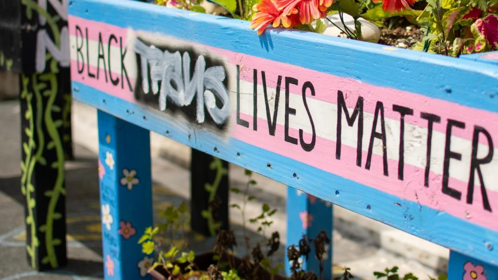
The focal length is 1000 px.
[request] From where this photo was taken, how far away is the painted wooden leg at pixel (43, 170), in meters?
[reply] 2.5 m
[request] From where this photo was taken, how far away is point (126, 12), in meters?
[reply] 1.9 m
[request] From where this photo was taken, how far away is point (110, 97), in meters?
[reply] 2.0 m
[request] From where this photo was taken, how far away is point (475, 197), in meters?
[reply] 1.3 m
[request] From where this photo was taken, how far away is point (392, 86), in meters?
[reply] 1.4 m
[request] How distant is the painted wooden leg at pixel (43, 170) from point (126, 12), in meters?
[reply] 0.7 m
